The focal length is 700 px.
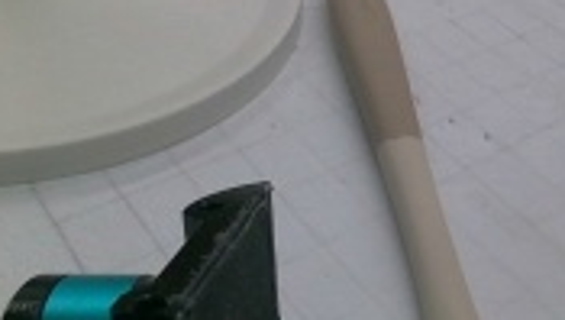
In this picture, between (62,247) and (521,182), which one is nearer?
(62,247)

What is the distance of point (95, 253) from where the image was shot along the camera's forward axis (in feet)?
0.67

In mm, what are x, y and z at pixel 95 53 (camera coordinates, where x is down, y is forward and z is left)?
(-36, 255, 61)

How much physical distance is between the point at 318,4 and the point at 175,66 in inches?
3.19

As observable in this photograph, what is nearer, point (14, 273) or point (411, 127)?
point (14, 273)

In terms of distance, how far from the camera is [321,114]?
25.0cm

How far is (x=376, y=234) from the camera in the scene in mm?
209

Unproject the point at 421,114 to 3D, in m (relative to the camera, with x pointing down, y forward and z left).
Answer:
(-0.016, 0.251, -0.051)

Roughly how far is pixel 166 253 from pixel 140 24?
100 millimetres

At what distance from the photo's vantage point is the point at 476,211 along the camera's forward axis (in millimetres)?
217

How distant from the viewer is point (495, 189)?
22.4 centimetres

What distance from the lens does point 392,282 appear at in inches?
7.71

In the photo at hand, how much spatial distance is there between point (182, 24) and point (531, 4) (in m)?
0.16

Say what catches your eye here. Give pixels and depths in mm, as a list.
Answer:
- spatula (437, 298): 189 mm

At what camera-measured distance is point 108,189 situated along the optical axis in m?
0.22

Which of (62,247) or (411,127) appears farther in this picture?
(411,127)

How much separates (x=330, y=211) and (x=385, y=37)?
0.08m

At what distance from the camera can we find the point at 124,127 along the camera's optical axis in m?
0.23
